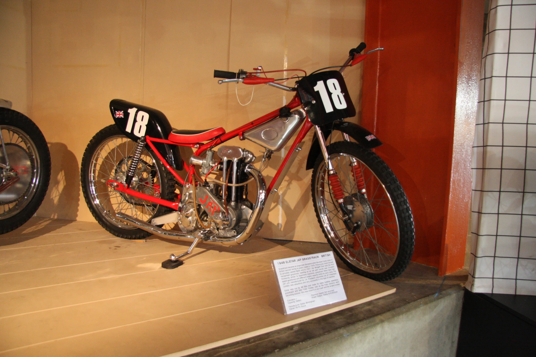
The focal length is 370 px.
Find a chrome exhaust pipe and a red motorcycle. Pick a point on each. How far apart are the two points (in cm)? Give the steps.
Chrome exhaust pipe: pixel (214, 238), depth: about 200.4 cm
Red motorcycle: pixel (228, 174), depth: about 200.5 cm
Difference in the image plane: about 35.9 cm
Depth difference = 200.5 - 200.4 = 0.1 cm
Distance = sqrt(difference in the image plane^2 + depth difference^2) = sqrt(35.9^2 + 0.1^2) = 35.9 cm
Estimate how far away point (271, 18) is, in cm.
254.8
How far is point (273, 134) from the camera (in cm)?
191.3
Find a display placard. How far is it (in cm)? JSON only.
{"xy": [308, 281], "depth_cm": 157.4}
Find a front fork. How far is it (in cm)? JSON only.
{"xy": [337, 181], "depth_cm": 182.7}
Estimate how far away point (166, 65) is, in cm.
275.1
